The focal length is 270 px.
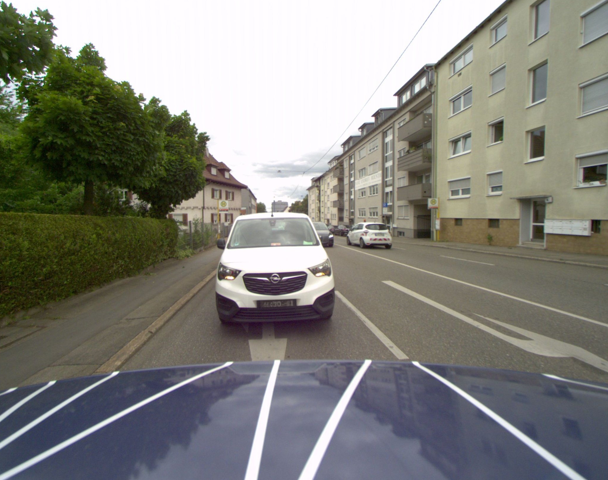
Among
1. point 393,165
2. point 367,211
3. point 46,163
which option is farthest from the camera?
point 367,211

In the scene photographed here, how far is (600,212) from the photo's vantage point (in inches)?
462

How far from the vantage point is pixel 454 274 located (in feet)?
28.8

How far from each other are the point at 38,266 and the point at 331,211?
54274 mm

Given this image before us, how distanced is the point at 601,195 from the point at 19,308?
58.7ft

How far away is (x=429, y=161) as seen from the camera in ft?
72.0

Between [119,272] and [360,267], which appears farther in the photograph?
[360,267]

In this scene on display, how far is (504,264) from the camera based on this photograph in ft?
36.5

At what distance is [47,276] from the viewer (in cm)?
404

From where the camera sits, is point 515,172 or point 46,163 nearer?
point 46,163

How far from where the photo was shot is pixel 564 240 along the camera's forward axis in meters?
13.1

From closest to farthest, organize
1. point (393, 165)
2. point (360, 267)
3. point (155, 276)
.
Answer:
1. point (155, 276)
2. point (360, 267)
3. point (393, 165)

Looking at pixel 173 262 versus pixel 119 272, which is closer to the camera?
pixel 119 272

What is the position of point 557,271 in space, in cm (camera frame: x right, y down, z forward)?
(810, 99, 968)

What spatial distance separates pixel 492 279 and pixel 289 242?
6114 mm

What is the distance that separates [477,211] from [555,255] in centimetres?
558

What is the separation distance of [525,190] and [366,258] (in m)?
9.46

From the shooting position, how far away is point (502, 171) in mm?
15944

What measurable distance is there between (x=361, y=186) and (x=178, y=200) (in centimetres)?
3240

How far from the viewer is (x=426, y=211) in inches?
996

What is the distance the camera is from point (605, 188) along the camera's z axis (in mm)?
11509

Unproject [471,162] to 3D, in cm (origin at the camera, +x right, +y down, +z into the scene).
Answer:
(1055, -499, 1817)

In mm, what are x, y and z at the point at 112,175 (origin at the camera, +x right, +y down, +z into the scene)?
(-4127, -1389, 5319)
